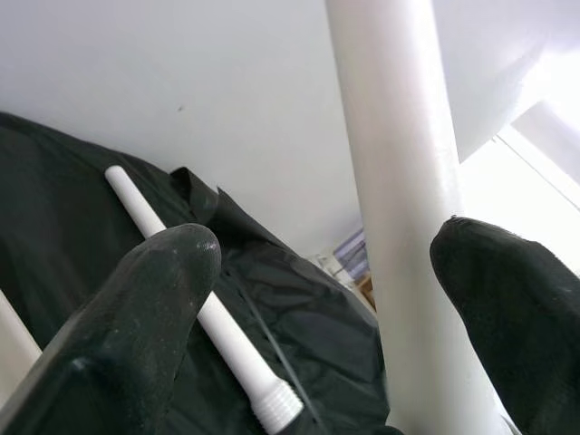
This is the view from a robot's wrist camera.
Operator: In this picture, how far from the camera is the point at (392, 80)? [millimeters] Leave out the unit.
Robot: 110
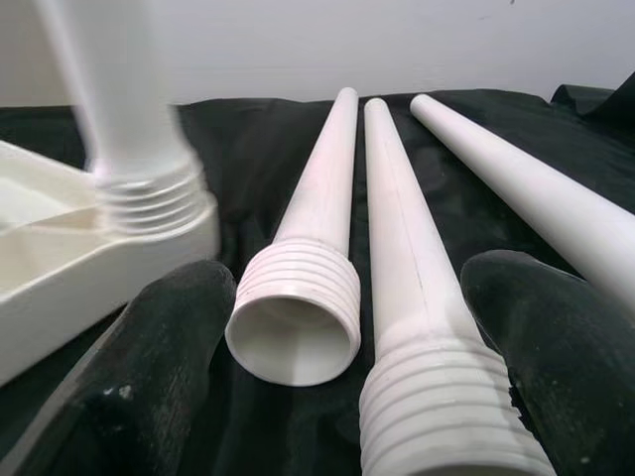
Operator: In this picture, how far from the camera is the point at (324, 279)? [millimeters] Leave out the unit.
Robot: 133
